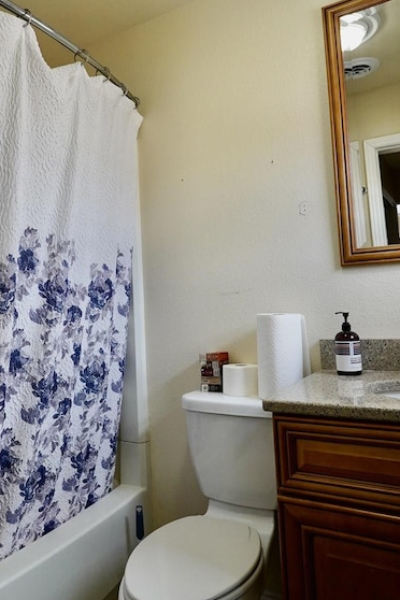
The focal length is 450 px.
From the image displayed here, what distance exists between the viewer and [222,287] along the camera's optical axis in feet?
5.73

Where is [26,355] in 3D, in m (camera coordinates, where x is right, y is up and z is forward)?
(-0.53, -0.16, 1.36)

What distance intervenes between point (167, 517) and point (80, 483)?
0.46m

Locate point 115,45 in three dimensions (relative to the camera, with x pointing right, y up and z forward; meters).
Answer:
(-0.39, 1.16, 1.96)

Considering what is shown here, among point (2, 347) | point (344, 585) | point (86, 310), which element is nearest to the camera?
point (344, 585)

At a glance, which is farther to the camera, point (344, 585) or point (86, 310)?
point (86, 310)

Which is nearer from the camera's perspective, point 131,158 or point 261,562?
point 261,562

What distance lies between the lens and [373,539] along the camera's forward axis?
990 millimetres

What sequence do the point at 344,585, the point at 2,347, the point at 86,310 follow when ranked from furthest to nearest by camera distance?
the point at 86,310, the point at 2,347, the point at 344,585

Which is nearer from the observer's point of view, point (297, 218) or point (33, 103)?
point (33, 103)

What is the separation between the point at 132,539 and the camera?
1.74m

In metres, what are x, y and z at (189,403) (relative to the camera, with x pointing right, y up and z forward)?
(-0.04, -0.34, 1.53)

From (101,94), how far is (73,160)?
1.07ft

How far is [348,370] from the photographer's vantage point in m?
1.38

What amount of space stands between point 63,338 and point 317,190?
995mm

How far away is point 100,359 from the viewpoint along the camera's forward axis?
1.67m

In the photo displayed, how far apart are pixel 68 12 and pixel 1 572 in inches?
78.5

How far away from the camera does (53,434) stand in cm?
148

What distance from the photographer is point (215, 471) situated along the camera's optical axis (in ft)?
4.94

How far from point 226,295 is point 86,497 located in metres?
0.89

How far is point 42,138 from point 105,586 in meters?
1.50

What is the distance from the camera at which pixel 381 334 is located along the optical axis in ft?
4.89

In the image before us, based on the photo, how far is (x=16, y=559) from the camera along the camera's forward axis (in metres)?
1.33
